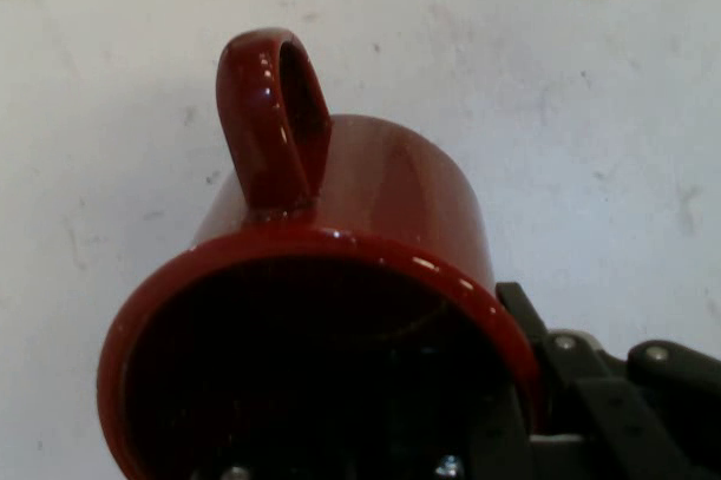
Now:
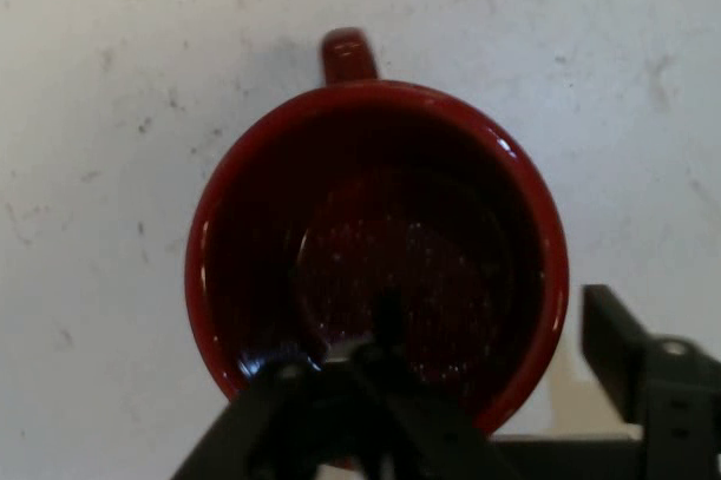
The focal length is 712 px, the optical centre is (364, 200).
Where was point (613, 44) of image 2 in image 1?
[648, 169]
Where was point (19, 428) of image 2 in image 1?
[37, 445]
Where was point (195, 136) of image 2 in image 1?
hidden
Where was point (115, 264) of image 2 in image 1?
hidden
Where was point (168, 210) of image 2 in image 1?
hidden
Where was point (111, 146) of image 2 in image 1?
[178, 192]
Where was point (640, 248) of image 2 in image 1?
hidden
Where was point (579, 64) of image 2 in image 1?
[616, 182]
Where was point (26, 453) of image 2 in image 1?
[39, 471]
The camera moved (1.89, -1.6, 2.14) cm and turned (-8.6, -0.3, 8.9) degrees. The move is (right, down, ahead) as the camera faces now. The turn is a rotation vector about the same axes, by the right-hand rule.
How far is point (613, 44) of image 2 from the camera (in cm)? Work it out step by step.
Match in image 1: (648, 169)
Lens distortion: small
With the camera's turn undone = (648, 169) rotated by (8.6, 0.3, -8.9) degrees = (642, 15)
Parallax in x = 642 - 613 = 29 px
Pixels from centre = 642 - 364 = 278 px
Depth = (focal length * move right - pixels from centre * move ahead) / parallax = (712 * 1.89 - 278 * 2.14) / 29 = (1345.68 - 594.92) / 29 = 750.76 / 29 = 25.9 cm
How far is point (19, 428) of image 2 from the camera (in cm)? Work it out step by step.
Match in image 1: (37, 445)
Lens distortion: small
With the camera's turn undone = (37, 445) rotated by (8.6, 0.3, -8.9) degrees = (87, 375)
Parallax in x = 87 - 19 = 68 px
Pixels from centre = 87 - 364 = -277 px
Depth = (focal length * move right - pixels from centre * move ahead) / parallax = (712 * 1.89 - (-277) * 2.14) / 68 = (1345.68 - (-592.78)) / 68 = 1938.46 / 68 = 28.5 cm
